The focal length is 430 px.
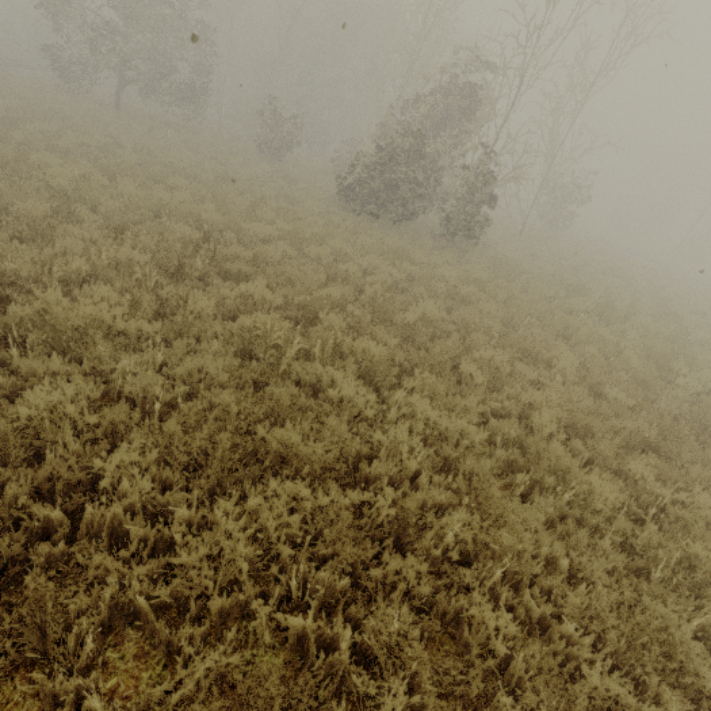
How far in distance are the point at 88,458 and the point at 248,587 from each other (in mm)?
1867

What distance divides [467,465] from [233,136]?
107 ft

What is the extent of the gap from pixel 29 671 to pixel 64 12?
29484 millimetres

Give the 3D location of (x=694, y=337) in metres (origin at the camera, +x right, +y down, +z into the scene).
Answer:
(11.40, -0.59, 14.24)

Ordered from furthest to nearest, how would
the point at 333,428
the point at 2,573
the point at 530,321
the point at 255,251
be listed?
the point at 530,321 > the point at 255,251 > the point at 333,428 > the point at 2,573

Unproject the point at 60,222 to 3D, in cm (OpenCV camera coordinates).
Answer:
(-552, -249, 831)

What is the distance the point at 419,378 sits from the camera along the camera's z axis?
19.7 feet

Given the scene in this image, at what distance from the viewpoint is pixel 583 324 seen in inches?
426

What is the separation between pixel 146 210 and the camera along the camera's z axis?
10.1 metres

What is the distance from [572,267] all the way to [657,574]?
62.4 ft

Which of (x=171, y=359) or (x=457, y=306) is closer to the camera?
(x=171, y=359)

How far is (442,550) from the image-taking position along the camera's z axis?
13.0ft

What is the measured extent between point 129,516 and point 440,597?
2480 millimetres

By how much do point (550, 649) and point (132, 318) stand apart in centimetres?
552

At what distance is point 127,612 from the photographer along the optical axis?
9.71 ft

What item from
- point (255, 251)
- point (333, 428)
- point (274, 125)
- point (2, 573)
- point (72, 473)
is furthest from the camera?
point (274, 125)

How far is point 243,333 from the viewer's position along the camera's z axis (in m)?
6.33

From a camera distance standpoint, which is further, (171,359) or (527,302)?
(527,302)

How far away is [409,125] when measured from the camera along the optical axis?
1723 centimetres

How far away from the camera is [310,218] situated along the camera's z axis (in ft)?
43.3

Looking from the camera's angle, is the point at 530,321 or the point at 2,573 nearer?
the point at 2,573

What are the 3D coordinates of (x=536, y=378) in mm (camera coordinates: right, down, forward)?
(3294, 416, 7751)
